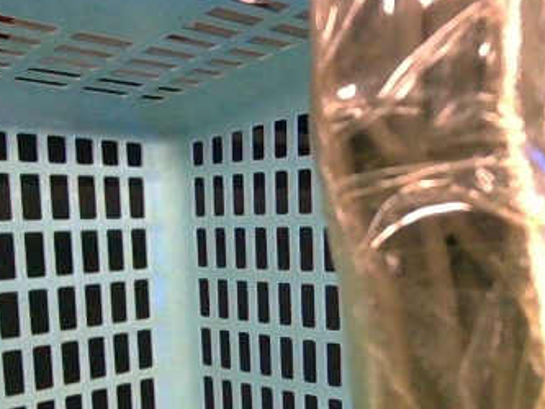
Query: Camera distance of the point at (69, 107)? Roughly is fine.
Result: It's 29 centimeters away.
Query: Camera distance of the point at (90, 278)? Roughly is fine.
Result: It's 33 centimeters away.
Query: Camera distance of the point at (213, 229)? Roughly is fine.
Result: It's 32 centimeters away.
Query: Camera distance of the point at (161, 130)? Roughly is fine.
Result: It's 33 centimeters away.
